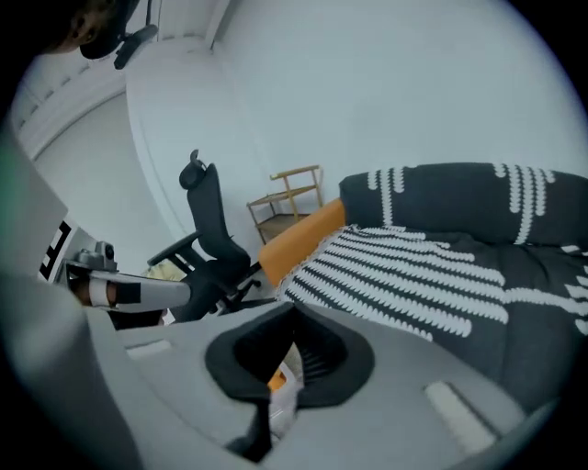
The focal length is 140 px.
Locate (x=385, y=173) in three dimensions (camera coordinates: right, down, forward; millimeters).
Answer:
(432, -282, 578)

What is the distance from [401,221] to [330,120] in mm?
656

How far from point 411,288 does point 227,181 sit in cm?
136.7

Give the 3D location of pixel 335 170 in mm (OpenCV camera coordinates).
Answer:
(246, -381, 799)

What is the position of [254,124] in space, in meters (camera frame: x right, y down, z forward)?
(-0.353, -0.939, 1.012)

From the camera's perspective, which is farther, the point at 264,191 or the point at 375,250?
the point at 264,191

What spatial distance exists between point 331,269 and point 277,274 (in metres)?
0.218

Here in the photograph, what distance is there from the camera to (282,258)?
1.832ft

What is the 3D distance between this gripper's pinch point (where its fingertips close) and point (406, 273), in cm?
44.5

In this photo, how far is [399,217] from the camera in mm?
581

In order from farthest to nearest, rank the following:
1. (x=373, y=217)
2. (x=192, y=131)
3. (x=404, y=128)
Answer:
(x=192, y=131) → (x=373, y=217) → (x=404, y=128)

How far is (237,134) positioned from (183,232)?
99.5 centimetres

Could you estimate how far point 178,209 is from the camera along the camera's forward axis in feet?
3.008

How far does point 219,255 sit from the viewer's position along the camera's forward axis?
2.526ft

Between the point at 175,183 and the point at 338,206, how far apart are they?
122.1 centimetres

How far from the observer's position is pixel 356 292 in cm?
39.0

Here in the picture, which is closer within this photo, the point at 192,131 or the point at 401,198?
the point at 401,198

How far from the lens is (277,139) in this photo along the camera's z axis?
0.967 m

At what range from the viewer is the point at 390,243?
20.12 inches

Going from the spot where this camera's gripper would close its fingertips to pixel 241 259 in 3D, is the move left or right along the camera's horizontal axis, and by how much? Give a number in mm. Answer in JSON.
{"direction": "left", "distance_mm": 293}

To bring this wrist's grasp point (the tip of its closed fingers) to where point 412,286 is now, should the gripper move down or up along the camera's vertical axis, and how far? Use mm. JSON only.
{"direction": "down", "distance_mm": 104}

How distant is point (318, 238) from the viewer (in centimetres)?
66.4

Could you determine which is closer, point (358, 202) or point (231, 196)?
point (358, 202)

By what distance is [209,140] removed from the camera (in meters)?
0.966

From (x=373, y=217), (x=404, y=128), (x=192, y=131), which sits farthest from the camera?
(x=192, y=131)

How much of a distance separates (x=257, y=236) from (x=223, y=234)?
2.111ft

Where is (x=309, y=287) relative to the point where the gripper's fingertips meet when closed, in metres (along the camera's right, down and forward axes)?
(0.056, 0.148, 0.378)
